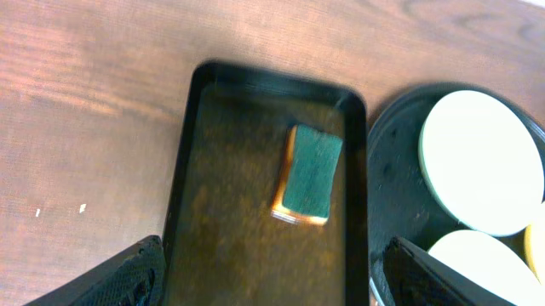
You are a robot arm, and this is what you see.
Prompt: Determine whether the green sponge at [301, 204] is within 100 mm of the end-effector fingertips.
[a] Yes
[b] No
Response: b

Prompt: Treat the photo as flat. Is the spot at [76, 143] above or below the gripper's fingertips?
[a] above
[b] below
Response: a

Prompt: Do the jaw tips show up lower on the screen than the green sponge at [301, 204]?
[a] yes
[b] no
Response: a

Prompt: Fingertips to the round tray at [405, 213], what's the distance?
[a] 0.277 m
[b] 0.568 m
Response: a

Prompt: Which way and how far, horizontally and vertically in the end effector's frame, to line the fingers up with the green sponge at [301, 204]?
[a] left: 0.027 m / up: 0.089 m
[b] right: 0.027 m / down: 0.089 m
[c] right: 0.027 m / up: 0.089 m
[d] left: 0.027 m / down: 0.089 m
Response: b

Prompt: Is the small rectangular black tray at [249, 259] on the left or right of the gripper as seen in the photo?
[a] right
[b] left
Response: b

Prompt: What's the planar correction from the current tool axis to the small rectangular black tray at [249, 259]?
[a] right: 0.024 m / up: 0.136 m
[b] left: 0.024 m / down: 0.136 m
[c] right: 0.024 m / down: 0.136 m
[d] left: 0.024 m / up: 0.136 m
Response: b

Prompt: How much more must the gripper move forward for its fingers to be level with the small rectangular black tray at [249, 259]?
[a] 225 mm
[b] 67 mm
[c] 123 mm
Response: c

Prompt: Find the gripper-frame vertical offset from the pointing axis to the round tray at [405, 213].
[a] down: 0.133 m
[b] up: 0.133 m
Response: a

